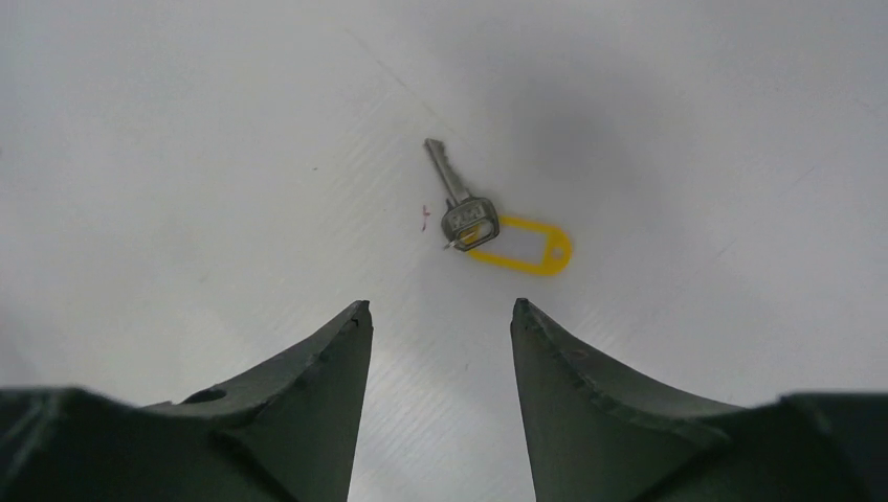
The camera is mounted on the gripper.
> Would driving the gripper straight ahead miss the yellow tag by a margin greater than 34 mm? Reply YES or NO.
YES
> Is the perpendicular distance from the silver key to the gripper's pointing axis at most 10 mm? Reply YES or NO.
NO
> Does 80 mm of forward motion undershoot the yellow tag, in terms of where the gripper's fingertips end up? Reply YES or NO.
NO
